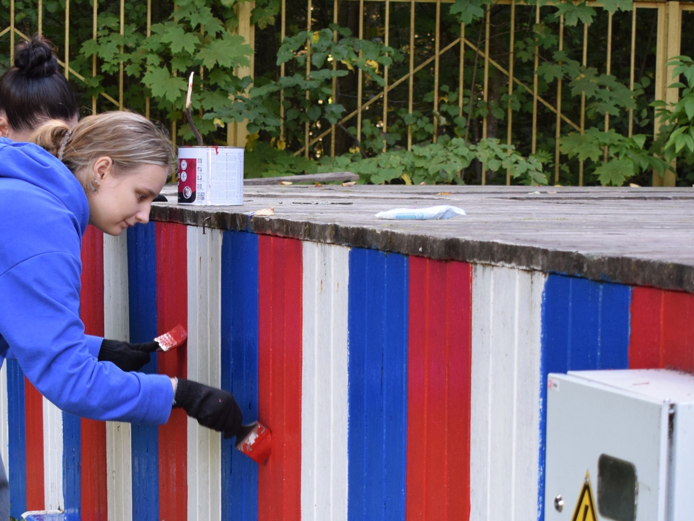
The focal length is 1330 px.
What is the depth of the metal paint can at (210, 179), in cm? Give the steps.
Edges: (178, 175), (243, 175)
Actual span: about 19.2 cm
Span in the image = 243 - 178 = 65 px
Depth = focal length * actual span / span in the image = 1330 * 19.2 / 65 = 392.9 cm
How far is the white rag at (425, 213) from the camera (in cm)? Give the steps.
Edges: (375, 215), (465, 212)
Actual span: about 23.2 cm
Span in the image = sqrt((465 - 375)^2 + (215 - 212)^2) = 90 px
Depth = focal length * actual span / span in the image = 1330 * 23.2 / 90 = 342.8 cm
